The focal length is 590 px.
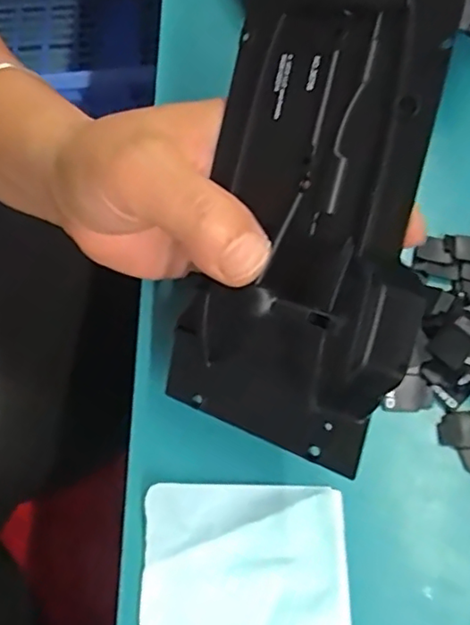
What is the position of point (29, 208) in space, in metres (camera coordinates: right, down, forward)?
(-0.090, -0.046, 0.253)

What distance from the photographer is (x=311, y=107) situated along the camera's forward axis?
6.93 inches

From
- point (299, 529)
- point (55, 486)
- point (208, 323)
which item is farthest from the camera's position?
point (55, 486)

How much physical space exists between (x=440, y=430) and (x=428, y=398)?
12mm

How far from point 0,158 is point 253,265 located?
0.435ft

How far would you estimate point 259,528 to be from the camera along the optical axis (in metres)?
0.22

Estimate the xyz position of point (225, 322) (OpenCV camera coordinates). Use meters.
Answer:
(-0.003, 0.003, 0.188)

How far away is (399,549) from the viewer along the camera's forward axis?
218 mm

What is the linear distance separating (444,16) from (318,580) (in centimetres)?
18.1

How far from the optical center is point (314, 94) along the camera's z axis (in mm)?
175

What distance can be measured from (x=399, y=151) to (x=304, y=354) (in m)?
0.06

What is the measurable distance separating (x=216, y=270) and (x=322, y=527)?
0.10m

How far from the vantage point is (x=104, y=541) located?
18.66 inches

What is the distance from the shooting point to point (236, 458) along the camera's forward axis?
228 mm

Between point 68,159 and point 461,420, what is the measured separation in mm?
174

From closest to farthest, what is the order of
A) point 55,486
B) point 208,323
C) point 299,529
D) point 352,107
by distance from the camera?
point 352,107 → point 208,323 → point 299,529 → point 55,486

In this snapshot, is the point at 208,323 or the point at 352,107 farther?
the point at 208,323

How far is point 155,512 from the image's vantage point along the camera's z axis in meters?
0.22

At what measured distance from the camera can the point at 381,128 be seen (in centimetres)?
16.3

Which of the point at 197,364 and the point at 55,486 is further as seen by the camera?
the point at 55,486

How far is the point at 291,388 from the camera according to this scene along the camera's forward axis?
0.18 meters

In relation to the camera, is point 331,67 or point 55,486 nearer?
point 331,67

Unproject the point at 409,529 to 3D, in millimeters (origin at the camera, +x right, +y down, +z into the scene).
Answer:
(62, 77, 220)
